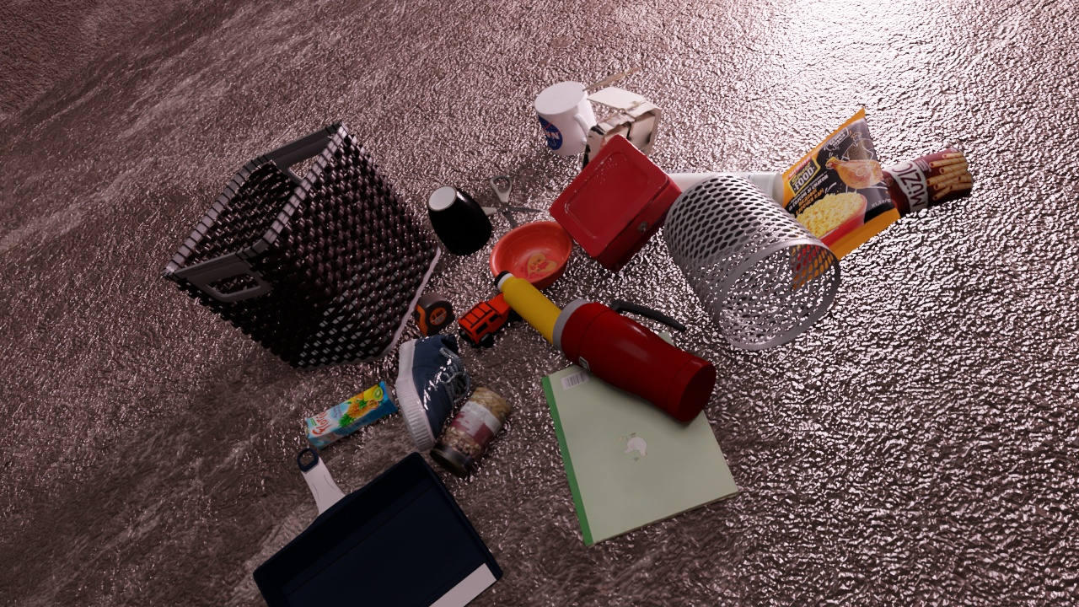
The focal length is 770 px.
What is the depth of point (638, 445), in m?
0.934
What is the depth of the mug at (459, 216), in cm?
124.3
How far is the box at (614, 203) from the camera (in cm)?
110.0
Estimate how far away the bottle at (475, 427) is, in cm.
98.1
